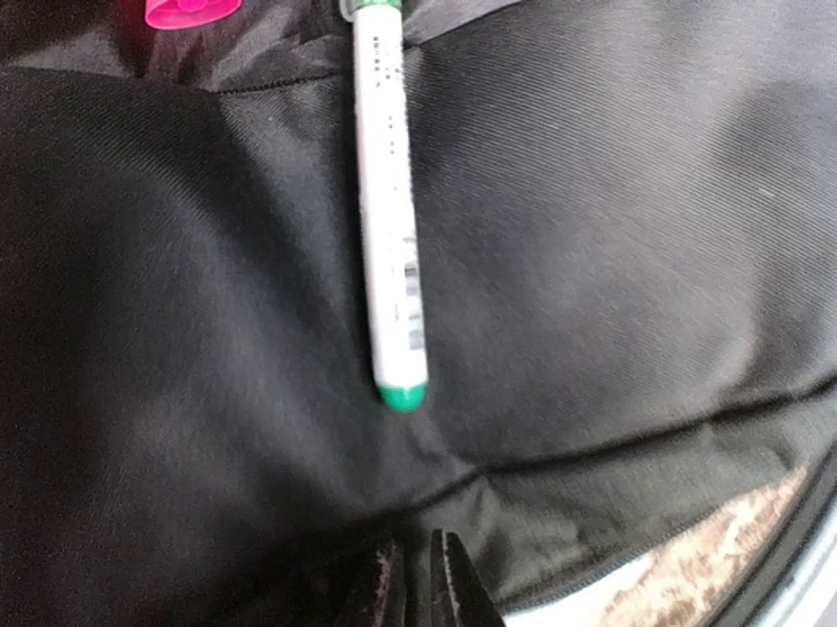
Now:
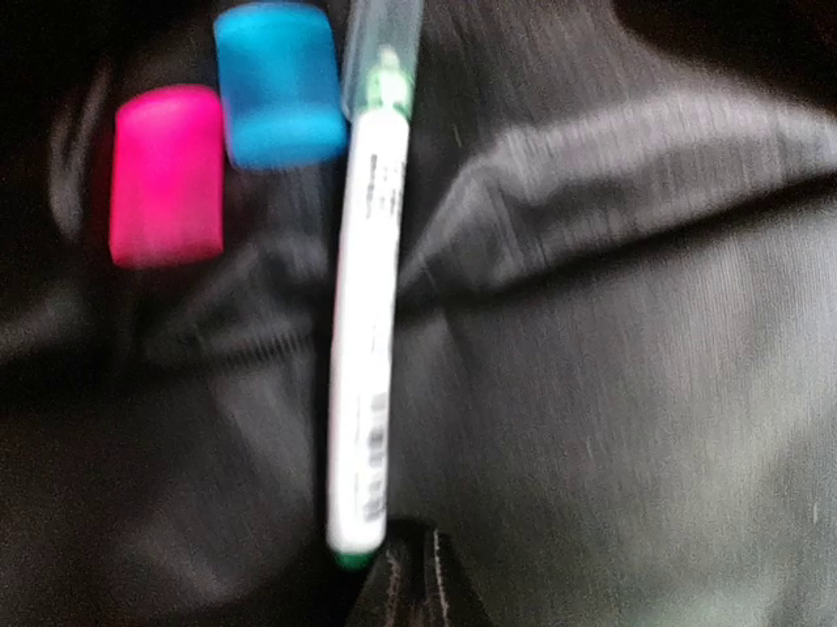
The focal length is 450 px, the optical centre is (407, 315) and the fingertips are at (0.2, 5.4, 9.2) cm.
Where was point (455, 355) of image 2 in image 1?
[430, 74]
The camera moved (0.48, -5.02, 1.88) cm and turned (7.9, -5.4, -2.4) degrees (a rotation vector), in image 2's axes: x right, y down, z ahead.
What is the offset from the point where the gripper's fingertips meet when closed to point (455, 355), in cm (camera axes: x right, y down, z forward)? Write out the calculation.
Match in image 1: (430, 74)
Lens distortion: too large to triangulate
Depth ≈ 8.9 cm
Right of the camera = (x - centre x) * depth / focal length = (455 - 407) * 8.9 / 450 = 0.9 cm
Down from the camera = (y - centre y) * depth / focal length = (355 - 315) * 8.9 / 450 = 0.8 cm
Offset = (right, down, depth) - fingertips = (0.9, 0.8, 8.9) - (0.2, 5.4, 9.2) = (0.7, -4.6, -0.3) cm
Between the fingers? no
